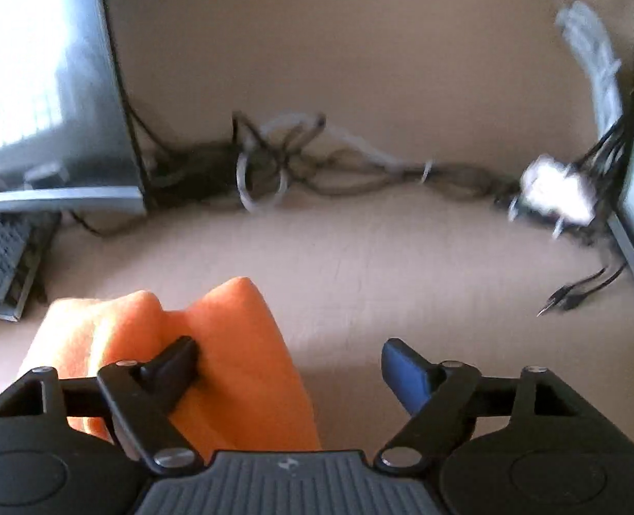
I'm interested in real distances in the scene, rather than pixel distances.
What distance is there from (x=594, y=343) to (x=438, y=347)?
114mm

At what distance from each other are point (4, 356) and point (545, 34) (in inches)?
22.45

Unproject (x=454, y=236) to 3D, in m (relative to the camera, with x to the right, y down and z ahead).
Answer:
(0.115, -0.017, 0.308)

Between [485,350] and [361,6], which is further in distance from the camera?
[361,6]

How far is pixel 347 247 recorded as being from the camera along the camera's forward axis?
31.4cm

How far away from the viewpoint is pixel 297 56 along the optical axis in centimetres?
34.9

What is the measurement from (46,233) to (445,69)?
446 mm

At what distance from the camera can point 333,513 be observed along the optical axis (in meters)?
0.04

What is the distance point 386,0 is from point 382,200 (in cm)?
19.4

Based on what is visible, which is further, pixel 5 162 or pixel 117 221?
pixel 117 221

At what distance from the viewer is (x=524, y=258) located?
0.910 feet

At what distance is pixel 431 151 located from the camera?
37.8cm

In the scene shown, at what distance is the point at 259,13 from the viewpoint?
0.33 meters

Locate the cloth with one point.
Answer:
(242, 359)

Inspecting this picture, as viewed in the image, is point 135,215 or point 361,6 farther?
point 135,215

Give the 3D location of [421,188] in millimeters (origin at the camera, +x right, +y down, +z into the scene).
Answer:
(104, -68, 367)

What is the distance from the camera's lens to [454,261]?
0.29 m

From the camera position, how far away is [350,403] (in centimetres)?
20.7
